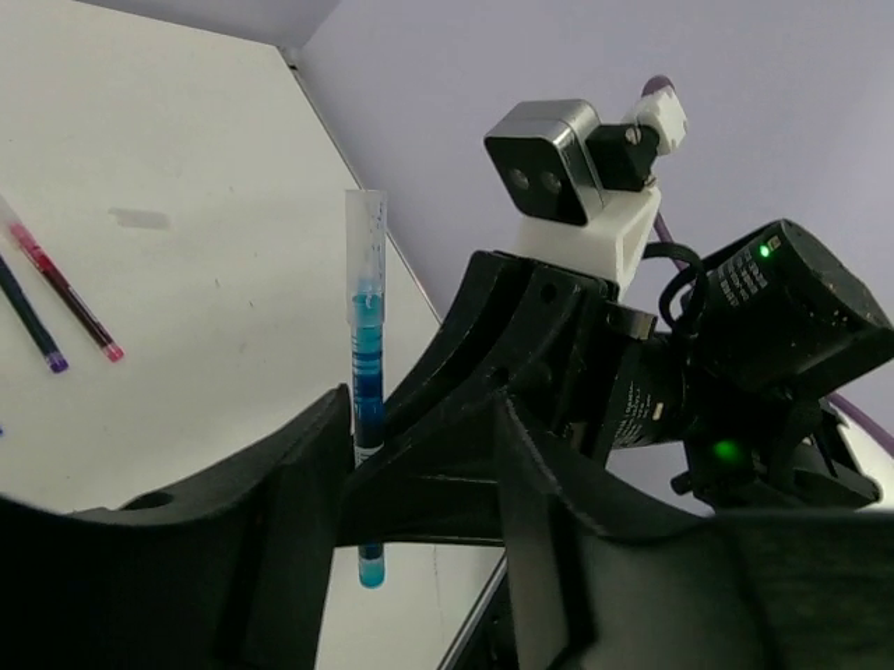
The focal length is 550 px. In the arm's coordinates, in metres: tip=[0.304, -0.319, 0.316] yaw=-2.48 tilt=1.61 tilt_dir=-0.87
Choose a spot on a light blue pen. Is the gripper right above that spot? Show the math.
Light blue pen: at (370, 436)
Where the gripper would land: (39, 615)
Gap right in the image ≈ 0.010 m
Gap up in the image ≈ 0.009 m
Image right, in the arm's axes = (cos(yaw), sin(yaw)) = (cos(-2.48), sin(-2.48)) = (-0.789, -0.614)
Image up, in the arm's axes = (-sin(yaw), cos(yaw)) = (0.614, -0.789)
Move = gap right · image right + gap up · image up = 0.010 · (-0.789, -0.614) + 0.009 · (0.614, -0.789) = (-0.002, -0.013) m
Goal = tip + move = (0.304, -0.319) + (-0.002, -0.013) = (0.302, -0.332) m
Distance to move = √((-0.002)² + (-0.013)²) = 0.013 m
Lined up (within 0.02 m)? 0.013 < 0.02, so yes
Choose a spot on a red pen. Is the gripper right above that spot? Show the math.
Red pen: at (42, 261)
Where the gripper would land: (39, 615)
Gap right in the image ≈ -0.102 m
Gap up in the image ≈ 0.202 m
Image right, in the arm's axes = (cos(yaw), sin(yaw)) = (cos(-2.48), sin(-2.48)) = (-0.789, -0.614)
Image up, in the arm's axes = (-sin(yaw), cos(yaw)) = (0.614, -0.789)
Move = gap right · image right + gap up · image up = -0.102 · (-0.789, -0.614) + 0.202 · (0.614, -0.789) = (0.205, -0.097) m
Goal = tip + move = (0.304, -0.319) + (0.205, -0.097) = (0.509, -0.416) m
Distance to move = √(0.205² + (-0.097)²) = 0.227 m
Lined up (within 0.02 m)? 0.227 ≥ 0.02, so no
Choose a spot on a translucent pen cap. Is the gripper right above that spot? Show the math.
Translucent pen cap: at (361, 279)
Where the gripper would land: (39, 615)
Gap right in the image ≈ -0.025 m, ignoring height (the point only appears right of the landing spot because of the viewpoint)
Gap up in the image ≈ 0.033 m
Image right, in the arm's axes = (cos(yaw), sin(yaw)) = (cos(-2.48), sin(-2.48)) = (-0.789, -0.614)
Image up, in the arm's axes = (-sin(yaw), cos(yaw)) = (0.614, -0.789)
Move = gap right · image right + gap up · image up = -0.025 · (-0.789, -0.614) + 0.033 · (0.614, -0.789) = (0.040, -0.011) m
Goal = tip + move = (0.304, -0.319) + (0.040, -0.011) = (0.344, -0.330) m
Distance to move = √(0.040² + (-0.011)²) = 0.041 m
Lined up (within 0.02 m)? 0.041 ≥ 0.02, so no
